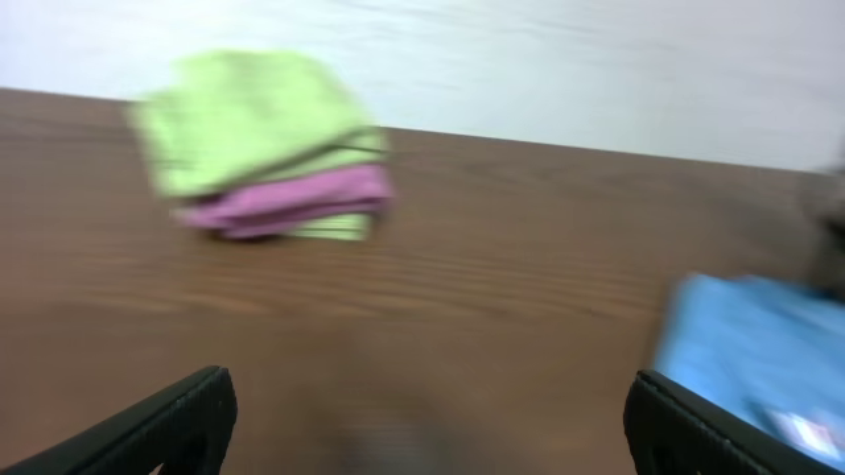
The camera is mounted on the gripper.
**What lateral offset do the fingertips have to make up to be aligned with the pink-purple cloth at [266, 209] in mm? No need to be exact. Count right as positive.**
-117

**What's the distance from my viewpoint to the pink-purple cloth in mm? No need to be exact.**
314

